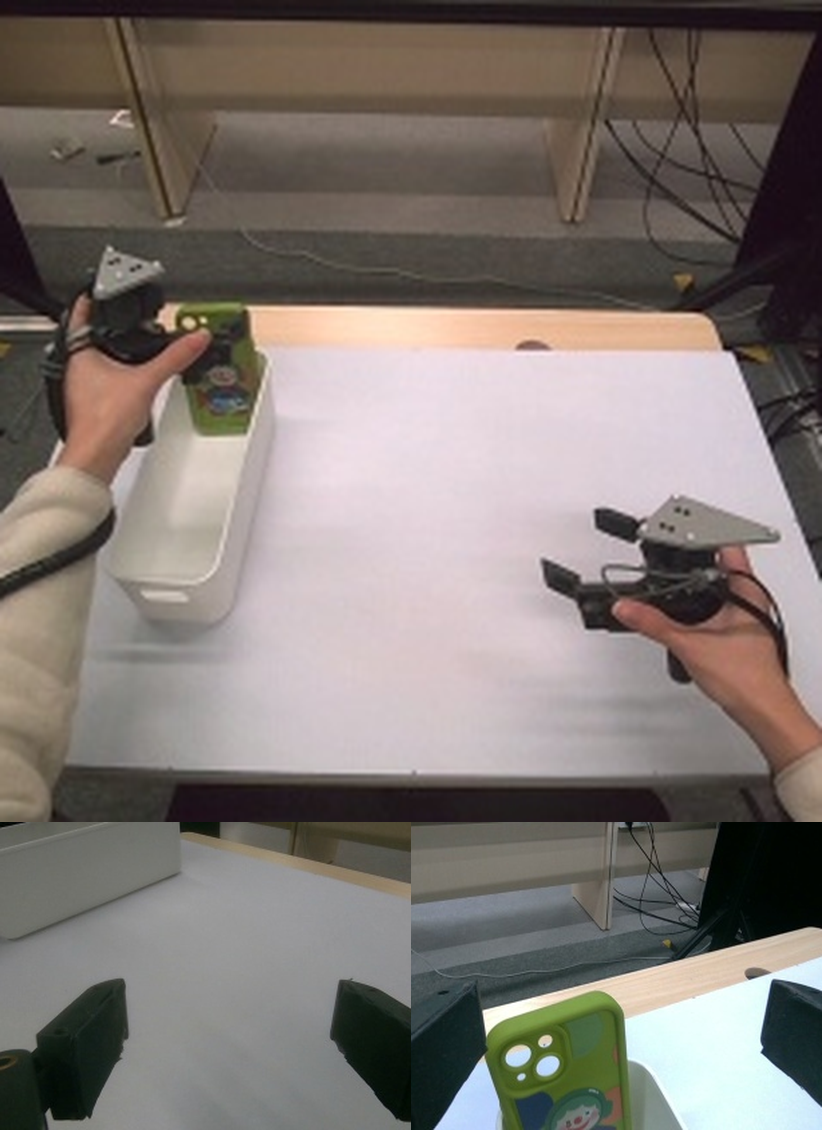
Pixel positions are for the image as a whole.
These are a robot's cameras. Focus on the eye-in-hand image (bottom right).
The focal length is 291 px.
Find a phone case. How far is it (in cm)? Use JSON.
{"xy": [564, 1066], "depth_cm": 16.0}
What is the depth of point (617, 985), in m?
0.426
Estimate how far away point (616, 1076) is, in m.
0.179
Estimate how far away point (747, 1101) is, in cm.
27.1
